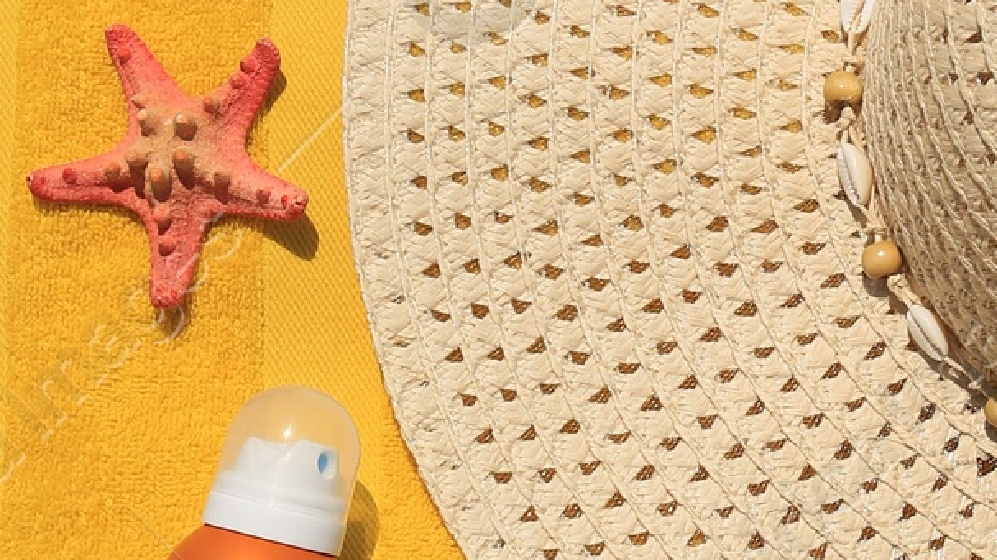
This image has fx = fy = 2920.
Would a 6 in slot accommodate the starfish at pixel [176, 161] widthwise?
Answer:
yes
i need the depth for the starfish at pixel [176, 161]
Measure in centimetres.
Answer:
It's roughly 76.6 cm from the lens.
